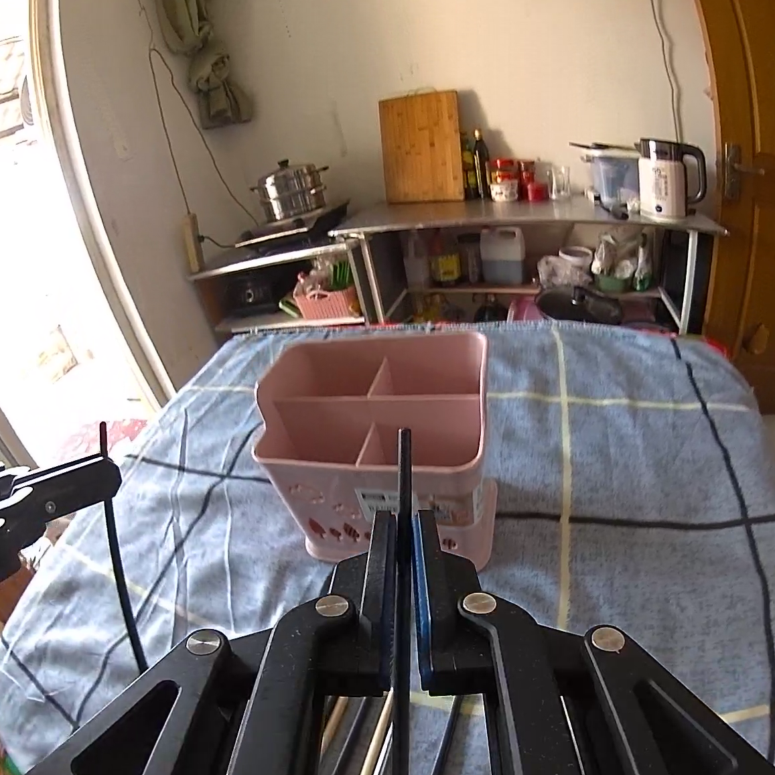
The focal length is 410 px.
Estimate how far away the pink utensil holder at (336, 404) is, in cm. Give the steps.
Physical size: about 14.4 cm
Opposite edges: (257, 462), (484, 449)
Apparent size = sqrt((484 - 257)^2 + (462 - 449)^2) = 227 px
Depth = focal length * physical size / apparent size = 410 * 14.4 / 227 = 26.0 cm
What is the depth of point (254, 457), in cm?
25.5
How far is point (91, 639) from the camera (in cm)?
25.9
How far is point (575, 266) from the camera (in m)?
1.29
